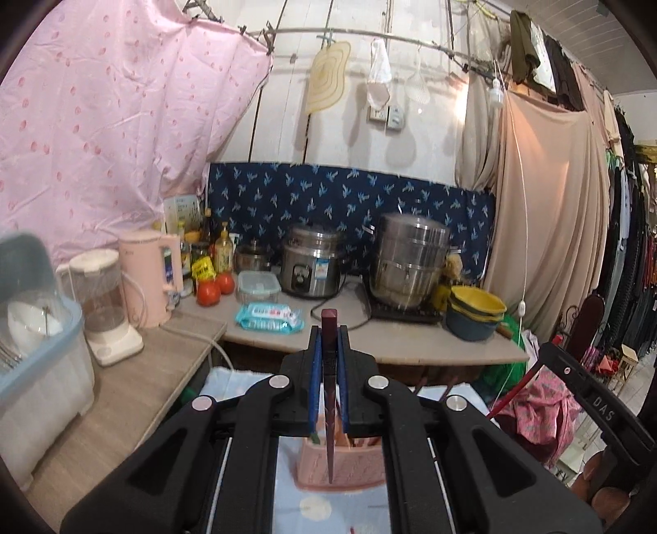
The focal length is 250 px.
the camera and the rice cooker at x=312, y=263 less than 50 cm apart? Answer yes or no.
No.

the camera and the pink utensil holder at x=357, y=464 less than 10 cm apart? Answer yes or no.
No.

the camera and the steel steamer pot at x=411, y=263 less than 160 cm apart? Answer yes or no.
Yes.

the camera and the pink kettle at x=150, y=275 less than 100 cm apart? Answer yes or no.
Yes.

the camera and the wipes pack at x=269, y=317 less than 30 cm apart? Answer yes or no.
No.

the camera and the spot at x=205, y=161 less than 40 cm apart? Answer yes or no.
No.

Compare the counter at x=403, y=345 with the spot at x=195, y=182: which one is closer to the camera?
counter at x=403, y=345

